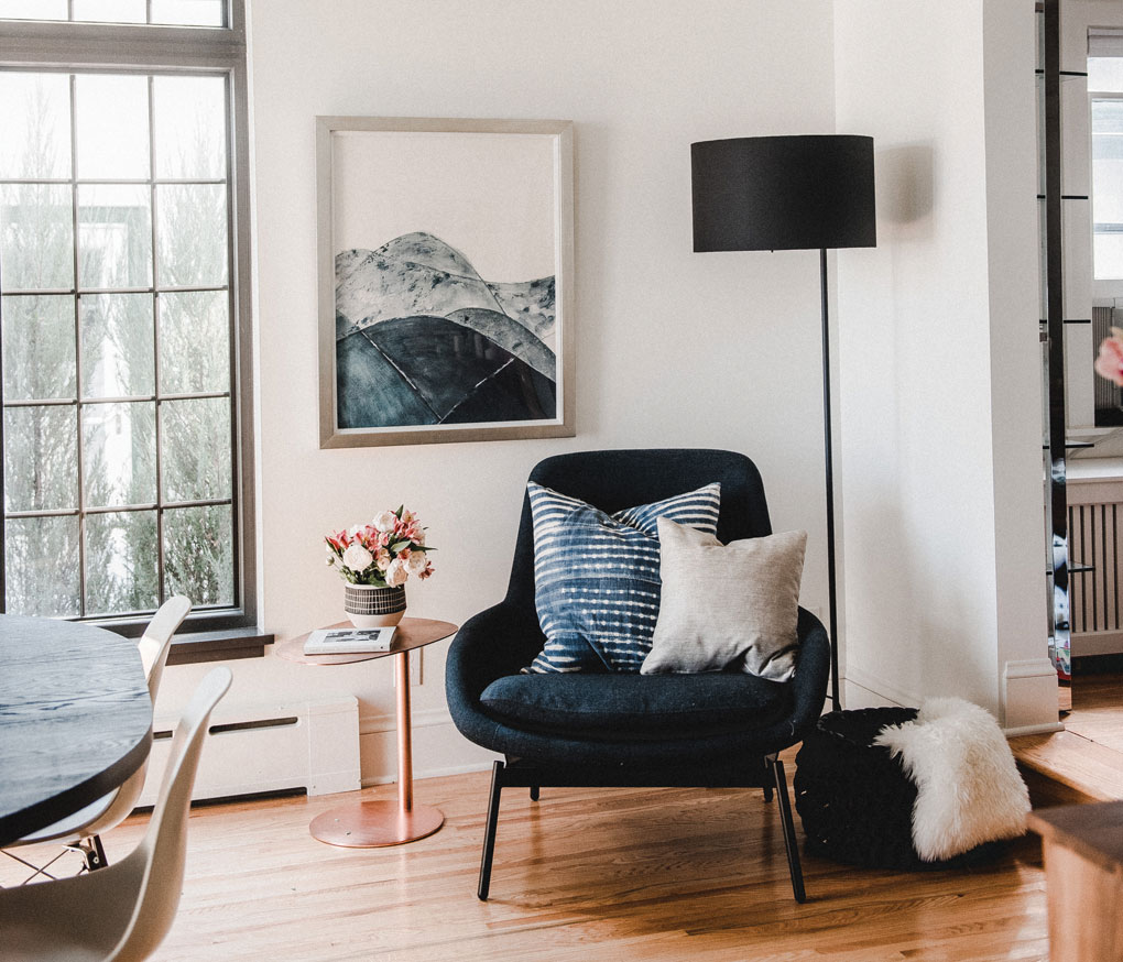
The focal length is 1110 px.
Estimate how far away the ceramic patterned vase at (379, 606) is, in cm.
319.7
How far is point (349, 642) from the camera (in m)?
3.062
